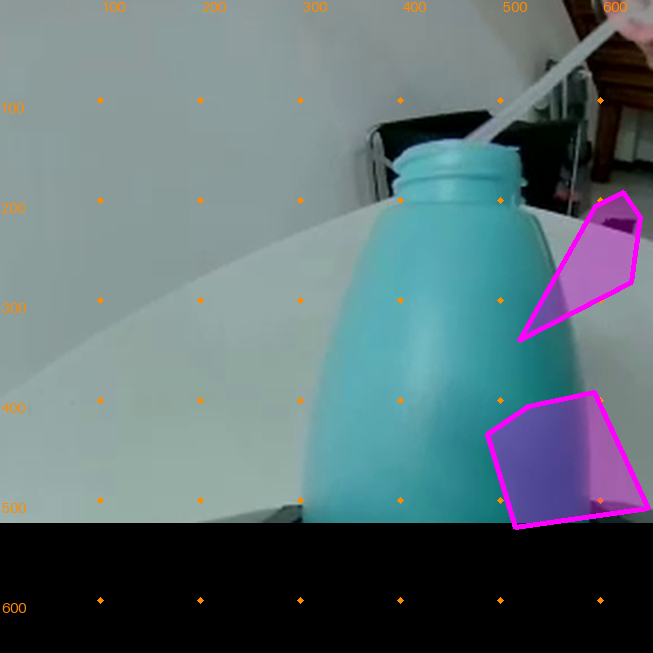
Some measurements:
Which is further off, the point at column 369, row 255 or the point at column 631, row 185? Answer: the point at column 631, row 185
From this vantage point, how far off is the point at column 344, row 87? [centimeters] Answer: 122 centimetres
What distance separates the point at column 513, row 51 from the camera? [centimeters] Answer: 165 centimetres
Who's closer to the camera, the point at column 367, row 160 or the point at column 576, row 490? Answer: the point at column 576, row 490
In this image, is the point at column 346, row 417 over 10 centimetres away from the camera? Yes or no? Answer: no
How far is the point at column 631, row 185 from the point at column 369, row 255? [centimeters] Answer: 410 centimetres
